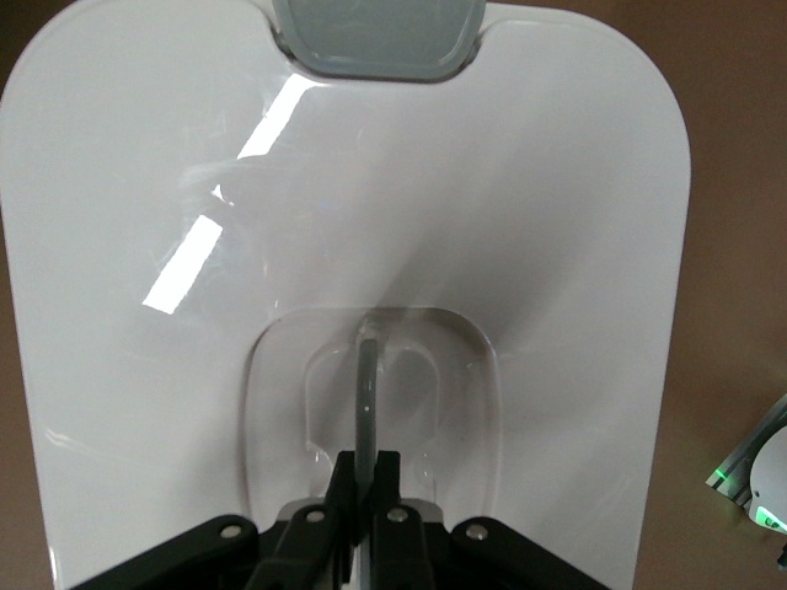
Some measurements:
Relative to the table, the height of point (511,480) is 30.5 centimetres.
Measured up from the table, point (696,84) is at 0.0 centimetres.
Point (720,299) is 0.0 centimetres above the table.
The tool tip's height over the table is 32.2 centimetres.
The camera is 46.2 centimetres above the table.
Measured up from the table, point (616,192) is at 30.3 centimetres.
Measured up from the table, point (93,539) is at 31.9 centimetres.
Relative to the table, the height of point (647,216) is 30.4 centimetres.
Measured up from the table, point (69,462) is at 31.4 centimetres.
